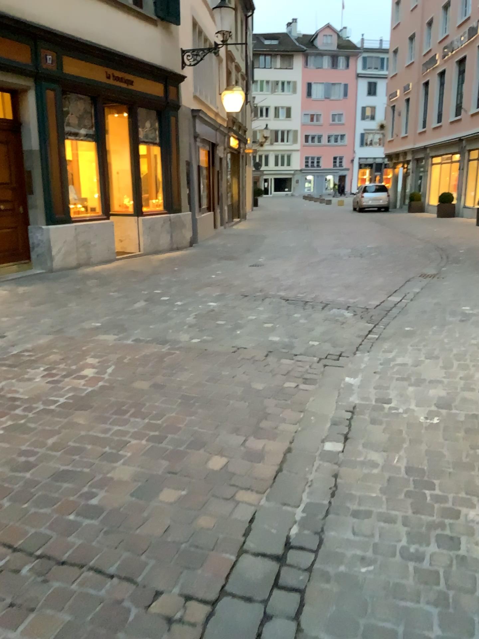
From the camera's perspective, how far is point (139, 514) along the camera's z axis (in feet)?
6.90

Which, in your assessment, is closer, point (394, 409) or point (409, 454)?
point (409, 454)

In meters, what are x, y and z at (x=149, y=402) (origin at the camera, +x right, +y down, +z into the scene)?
(-0.54, 0.54, 3.20)

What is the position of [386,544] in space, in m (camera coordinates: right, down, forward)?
(0.54, 0.84, 1.94)

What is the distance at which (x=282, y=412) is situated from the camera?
3111 millimetres

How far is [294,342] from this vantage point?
14.9 feet

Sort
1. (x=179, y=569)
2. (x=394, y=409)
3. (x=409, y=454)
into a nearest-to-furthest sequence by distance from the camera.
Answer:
(x=179, y=569) < (x=409, y=454) < (x=394, y=409)

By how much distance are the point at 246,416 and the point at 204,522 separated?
39.4 inches

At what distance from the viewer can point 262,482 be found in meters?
2.36

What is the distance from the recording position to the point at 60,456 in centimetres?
254

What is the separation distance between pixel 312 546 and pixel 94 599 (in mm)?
769

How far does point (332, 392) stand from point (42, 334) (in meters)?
2.65

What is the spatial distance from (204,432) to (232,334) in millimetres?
1898

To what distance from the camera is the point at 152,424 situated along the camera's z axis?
114 inches

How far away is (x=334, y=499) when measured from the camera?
7.32 ft

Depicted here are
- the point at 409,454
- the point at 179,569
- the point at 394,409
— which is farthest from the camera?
the point at 394,409

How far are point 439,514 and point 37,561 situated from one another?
151cm

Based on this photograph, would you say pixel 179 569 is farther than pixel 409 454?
No

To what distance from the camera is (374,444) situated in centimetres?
271

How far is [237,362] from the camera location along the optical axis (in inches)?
156

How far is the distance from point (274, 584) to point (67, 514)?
0.87 meters

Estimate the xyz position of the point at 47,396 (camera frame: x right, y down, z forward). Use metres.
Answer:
(-1.18, 0.52, 3.28)
